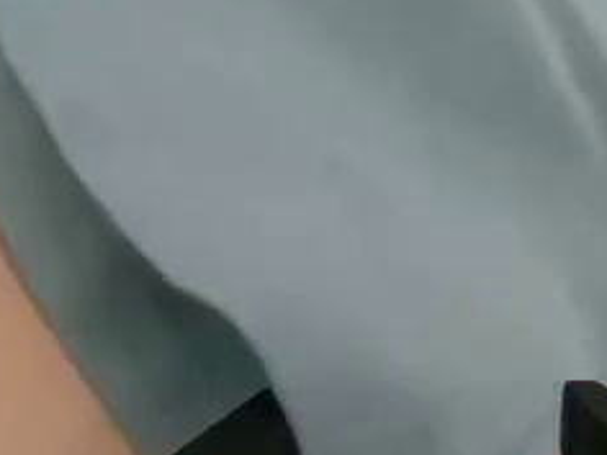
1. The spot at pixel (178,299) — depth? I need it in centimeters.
11.9 cm
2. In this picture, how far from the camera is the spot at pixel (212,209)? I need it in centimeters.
12.6 cm
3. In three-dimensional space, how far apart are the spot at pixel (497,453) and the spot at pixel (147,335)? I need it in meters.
0.059 m
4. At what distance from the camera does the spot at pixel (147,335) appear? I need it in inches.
4.6 in
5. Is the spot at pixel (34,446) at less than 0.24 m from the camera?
yes
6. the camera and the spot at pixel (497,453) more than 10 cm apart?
yes
